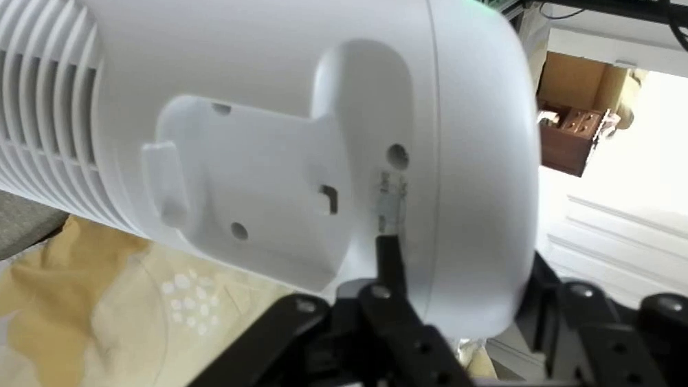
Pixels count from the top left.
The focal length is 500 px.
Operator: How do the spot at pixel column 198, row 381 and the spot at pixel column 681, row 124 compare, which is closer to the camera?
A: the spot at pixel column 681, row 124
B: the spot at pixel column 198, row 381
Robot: B
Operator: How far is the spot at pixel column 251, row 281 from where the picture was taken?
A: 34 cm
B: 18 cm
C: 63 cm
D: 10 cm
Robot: C
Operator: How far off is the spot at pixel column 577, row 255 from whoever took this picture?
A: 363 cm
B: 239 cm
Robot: B
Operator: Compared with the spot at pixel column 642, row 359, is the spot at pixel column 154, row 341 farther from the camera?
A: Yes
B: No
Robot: A
